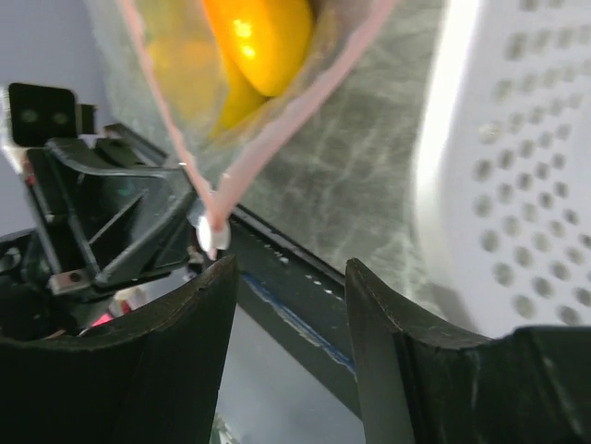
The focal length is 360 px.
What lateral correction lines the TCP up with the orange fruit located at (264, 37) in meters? left 0.017
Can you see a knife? no
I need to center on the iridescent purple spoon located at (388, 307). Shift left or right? no iridescent purple spoon in this image
